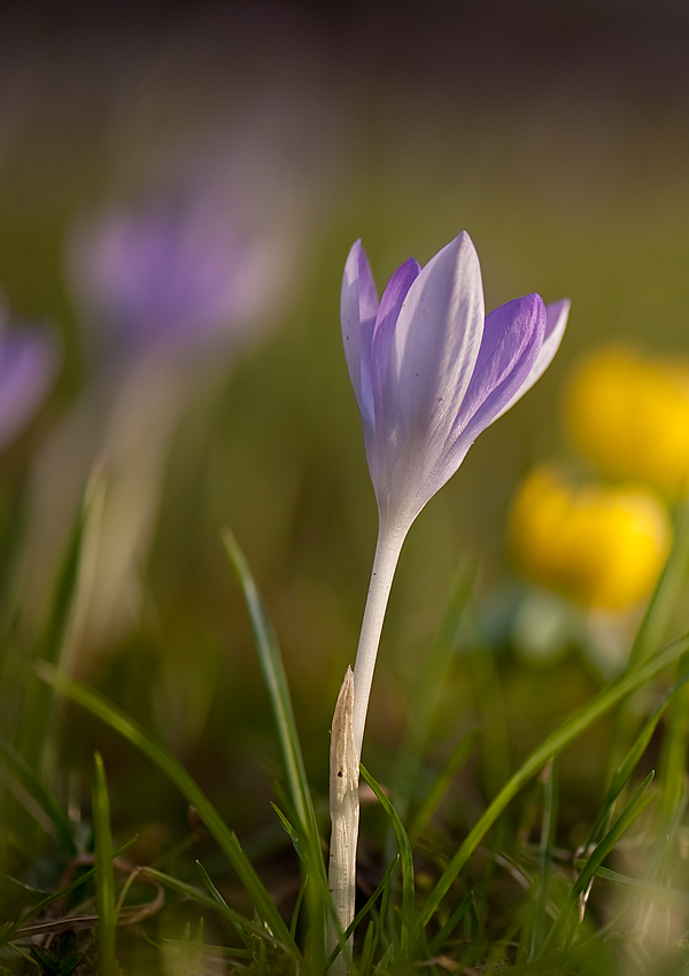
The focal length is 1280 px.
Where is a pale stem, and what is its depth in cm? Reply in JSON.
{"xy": [351, 748], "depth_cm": 16.7}
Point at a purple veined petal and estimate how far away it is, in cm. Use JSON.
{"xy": [434, 348], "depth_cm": 16.3}
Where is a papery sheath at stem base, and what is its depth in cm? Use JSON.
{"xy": [343, 821], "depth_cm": 16.8}
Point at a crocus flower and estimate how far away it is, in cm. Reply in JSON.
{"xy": [420, 439], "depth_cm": 16.9}
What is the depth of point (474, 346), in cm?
16.4
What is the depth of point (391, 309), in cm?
16.7
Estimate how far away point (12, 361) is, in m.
0.242
